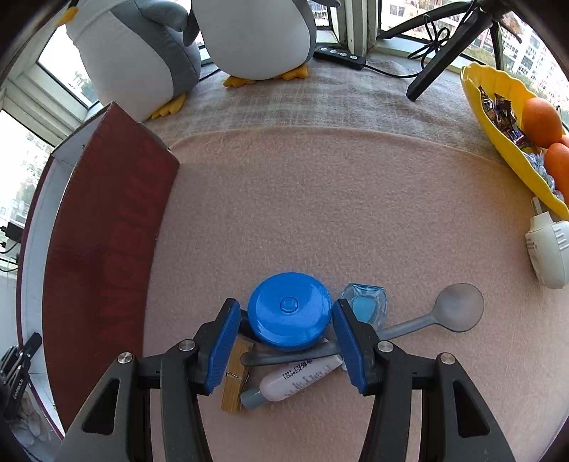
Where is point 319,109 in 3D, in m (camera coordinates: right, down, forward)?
(0.033, -0.132, 0.181)

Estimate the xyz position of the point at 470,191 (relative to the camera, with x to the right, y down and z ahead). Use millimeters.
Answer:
(158, -48, 134)

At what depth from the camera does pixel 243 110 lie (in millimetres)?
199

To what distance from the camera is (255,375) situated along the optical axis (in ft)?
0.443

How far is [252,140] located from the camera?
0.600 feet

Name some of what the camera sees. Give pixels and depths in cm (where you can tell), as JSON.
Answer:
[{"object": "yellow bowl", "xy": [498, 117]}, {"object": "tripod", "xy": [441, 60]}, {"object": "wooden clothespin", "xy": [235, 377], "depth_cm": 12.7}, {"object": "pale blue case", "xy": [366, 306], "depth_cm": 12.0}, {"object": "box", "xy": [107, 256], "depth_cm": 12.3}, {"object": "white tube", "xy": [302, 377], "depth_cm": 11.4}]

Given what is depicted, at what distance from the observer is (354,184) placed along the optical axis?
0.155 meters

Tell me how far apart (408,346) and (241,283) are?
0.127 m

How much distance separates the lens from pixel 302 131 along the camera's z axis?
17.5 cm

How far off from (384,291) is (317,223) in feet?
0.214

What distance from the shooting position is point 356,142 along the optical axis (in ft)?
0.535

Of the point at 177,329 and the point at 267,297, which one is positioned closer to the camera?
the point at 267,297

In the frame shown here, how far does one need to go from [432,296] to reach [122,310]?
237 mm

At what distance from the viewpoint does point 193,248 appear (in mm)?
168

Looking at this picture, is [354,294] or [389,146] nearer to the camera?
[354,294]

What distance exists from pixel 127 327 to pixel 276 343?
0.441 feet

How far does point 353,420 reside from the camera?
0.378 ft
